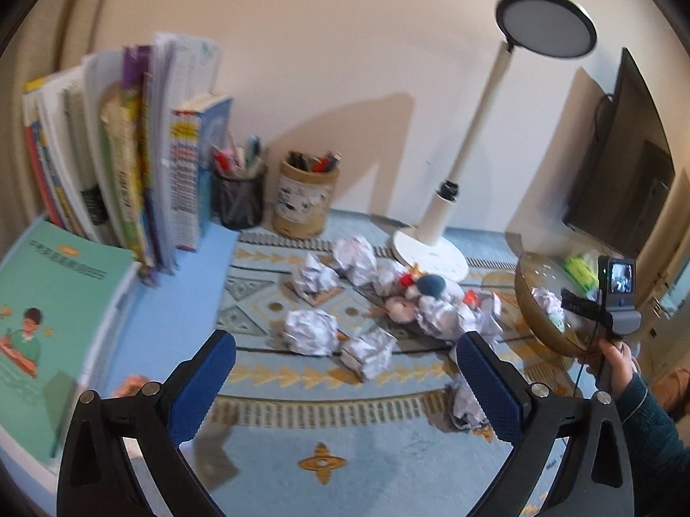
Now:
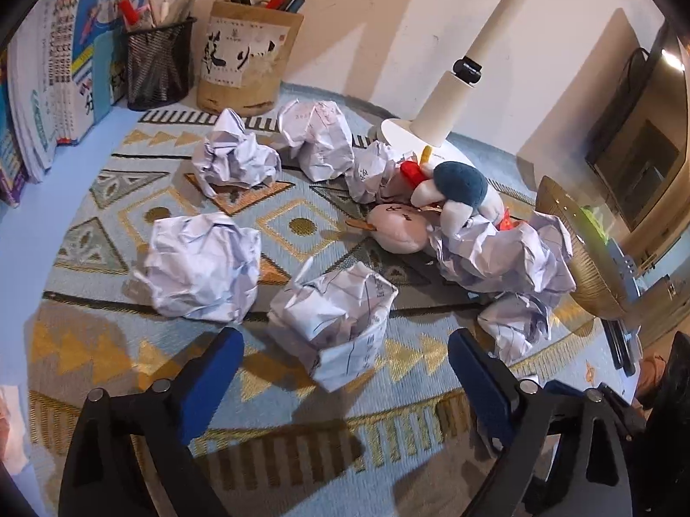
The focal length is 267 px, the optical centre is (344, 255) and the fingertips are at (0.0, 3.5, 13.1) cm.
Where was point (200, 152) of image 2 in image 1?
[297, 275]
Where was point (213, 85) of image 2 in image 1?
[286, 220]
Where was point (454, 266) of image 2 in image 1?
[427, 327]
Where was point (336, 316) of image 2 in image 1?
[370, 349]
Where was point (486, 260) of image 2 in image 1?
[441, 323]
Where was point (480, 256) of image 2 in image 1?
[438, 321]
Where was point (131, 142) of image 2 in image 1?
[240, 257]
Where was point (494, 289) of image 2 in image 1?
[450, 337]
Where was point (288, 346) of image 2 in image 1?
[349, 365]
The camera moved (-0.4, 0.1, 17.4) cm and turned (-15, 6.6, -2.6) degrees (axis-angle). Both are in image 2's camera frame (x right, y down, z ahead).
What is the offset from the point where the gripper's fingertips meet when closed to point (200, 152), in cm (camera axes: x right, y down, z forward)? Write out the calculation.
Match in image 1: (297, 275)
Lens distortion: too large to triangulate
Depth by eye ≈ 13.7 cm
Right of the camera ≈ -8.8 cm
Down from the camera ≈ -6.3 cm
From the fingertips = (right, down, depth) - fingertips = (-8.8, -6.3, 13.7) - (0.0, 3.5, 13.1) = (-8.8, -9.8, 0.6) cm
Would closing now pinch that exact spot? no
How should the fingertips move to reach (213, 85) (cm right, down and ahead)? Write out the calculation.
Match in image 1: (286, 220)
Lens distortion: too large to triangulate
Depth by eye ≈ 19.5 cm
Right of the camera ≈ -12.6 cm
Down from the camera ≈ -16.4 cm
From the fingertips = (right, down, depth) - fingertips = (-12.6, -16.4, 19.5) - (0.0, 3.5, 13.1) = (-12.6, -19.9, 6.4) cm
Would closing now pinch that exact spot? no
